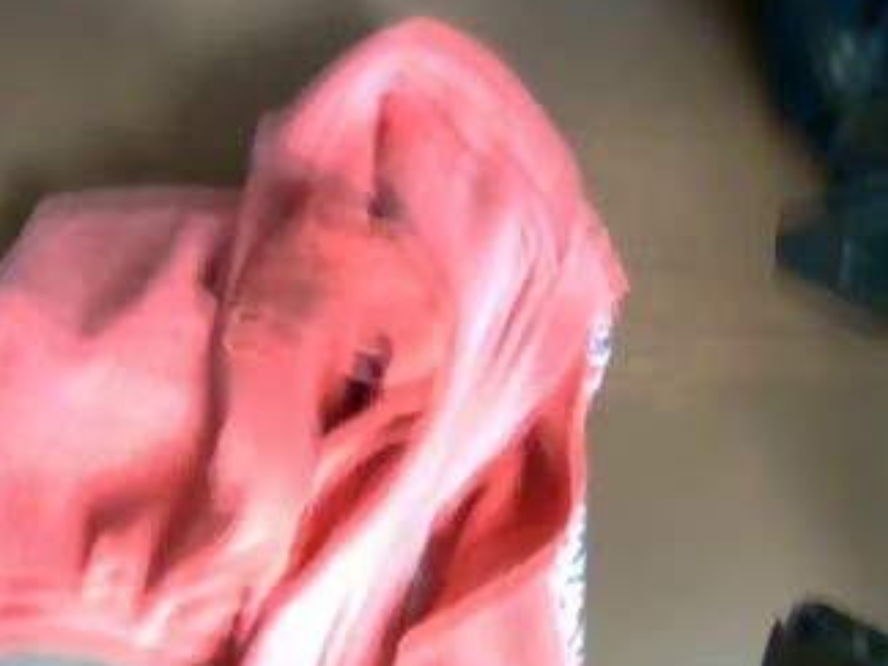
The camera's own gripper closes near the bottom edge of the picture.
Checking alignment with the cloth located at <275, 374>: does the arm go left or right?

left

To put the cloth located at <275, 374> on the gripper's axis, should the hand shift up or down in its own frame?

down

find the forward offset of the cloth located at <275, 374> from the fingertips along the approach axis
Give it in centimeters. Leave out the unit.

14.1

